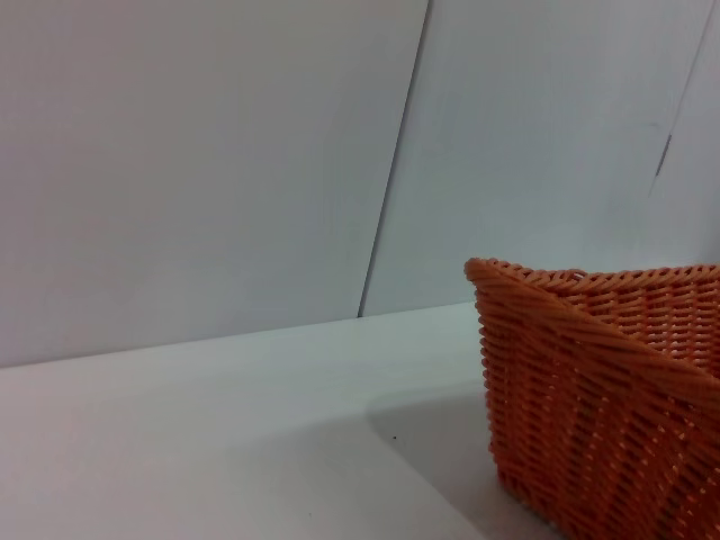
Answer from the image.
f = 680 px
**Question:** Checking: how far is the spot at pixel [414, 316] from my camera right now (centimeters)? Number only.
**Answer:** 51.8

**Question:** From the camera, how far is the orange basket at pixel [608, 393] (centimeters)? Number only.
**Answer:** 24.9

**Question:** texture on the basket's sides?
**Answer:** Woven, wicker-like

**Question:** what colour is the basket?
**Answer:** The basket is reddish-orange.

**Question:** Nearer to camera: the spot at pixel [487, 252], or the spot at pixel [339, 322]?
**Answer:** spot at pixel [339, 322]

**Question:** Give an estimate of the distance between the spot at pixel [414, 316] and the orange basket at pixel [608, 393]. Answer in centimeters. Number only.
**Answer:** 27.2

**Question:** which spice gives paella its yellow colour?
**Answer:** Saffron

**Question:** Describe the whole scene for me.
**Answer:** An orange woven basket sits on a white surface at the right, partly cut off by the frame edge. Behind it are plain pale panels with a dark seam between them. The rest of the surface is mostly empty, with a soft shadow beside the basket.

